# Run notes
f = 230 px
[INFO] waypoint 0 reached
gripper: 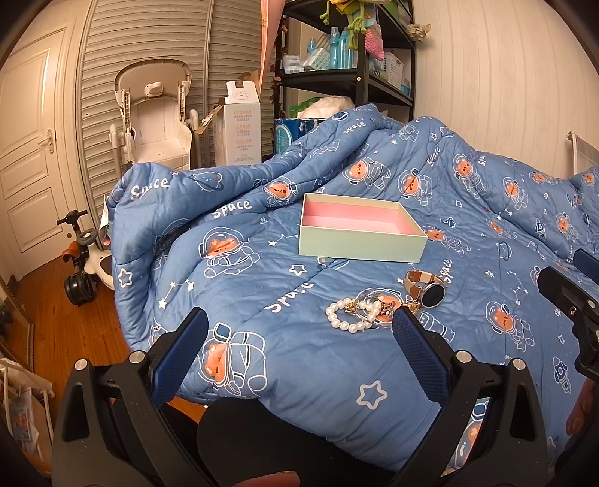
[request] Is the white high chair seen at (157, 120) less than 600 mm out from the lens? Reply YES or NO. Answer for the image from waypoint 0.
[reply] NO.
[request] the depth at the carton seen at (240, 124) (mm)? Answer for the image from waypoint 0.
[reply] 618
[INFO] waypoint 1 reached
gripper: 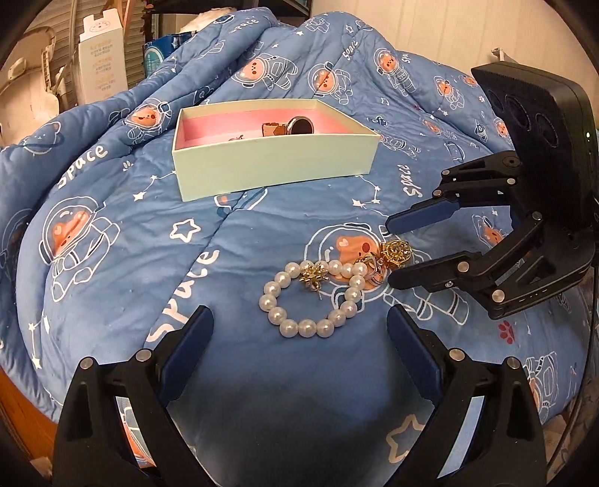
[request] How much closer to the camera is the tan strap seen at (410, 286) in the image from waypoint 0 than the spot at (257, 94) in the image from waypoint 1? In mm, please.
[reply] 60
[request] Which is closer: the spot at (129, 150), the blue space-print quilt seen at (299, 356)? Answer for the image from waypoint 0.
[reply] blue space-print quilt seen at (299, 356)
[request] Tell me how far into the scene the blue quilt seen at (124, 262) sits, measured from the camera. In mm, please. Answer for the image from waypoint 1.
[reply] 120
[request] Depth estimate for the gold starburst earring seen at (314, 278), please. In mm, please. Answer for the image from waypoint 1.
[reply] 136
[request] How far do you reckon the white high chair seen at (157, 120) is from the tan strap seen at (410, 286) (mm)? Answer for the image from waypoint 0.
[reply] 1471
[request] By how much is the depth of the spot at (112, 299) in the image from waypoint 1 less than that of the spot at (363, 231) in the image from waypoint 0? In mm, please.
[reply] 216
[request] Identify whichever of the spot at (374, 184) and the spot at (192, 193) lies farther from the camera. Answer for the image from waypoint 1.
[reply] spot at (374, 184)
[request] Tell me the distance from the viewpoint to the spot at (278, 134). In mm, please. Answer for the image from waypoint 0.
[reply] 746
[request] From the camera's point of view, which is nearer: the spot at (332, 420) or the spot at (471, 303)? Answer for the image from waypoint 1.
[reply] spot at (332, 420)
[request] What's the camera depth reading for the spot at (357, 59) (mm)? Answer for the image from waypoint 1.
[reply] 380
